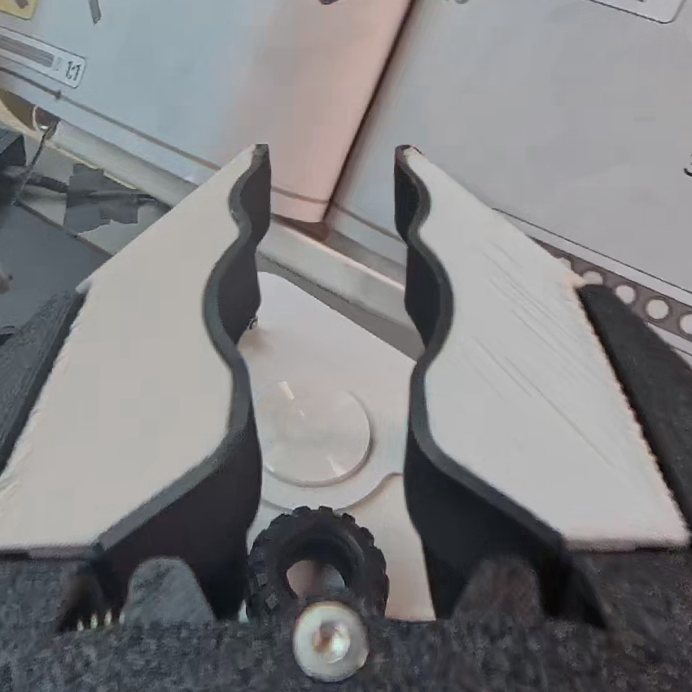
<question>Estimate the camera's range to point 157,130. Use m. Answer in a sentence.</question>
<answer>The camera sees point 157,130 at a depth of 0.196 metres.</answer>
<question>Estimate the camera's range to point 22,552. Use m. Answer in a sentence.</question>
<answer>The camera sees point 22,552 at a depth of 0.067 metres.</answer>
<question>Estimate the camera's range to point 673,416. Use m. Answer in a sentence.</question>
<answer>The camera sees point 673,416 at a depth of 0.079 metres.</answer>
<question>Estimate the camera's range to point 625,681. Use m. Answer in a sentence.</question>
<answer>The camera sees point 625,681 at a depth of 0.056 metres.</answer>
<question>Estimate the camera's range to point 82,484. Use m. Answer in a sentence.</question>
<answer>The camera sees point 82,484 at a depth of 0.071 metres.</answer>
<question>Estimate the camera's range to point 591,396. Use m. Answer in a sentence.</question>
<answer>The camera sees point 591,396 at a depth of 0.081 metres.</answer>
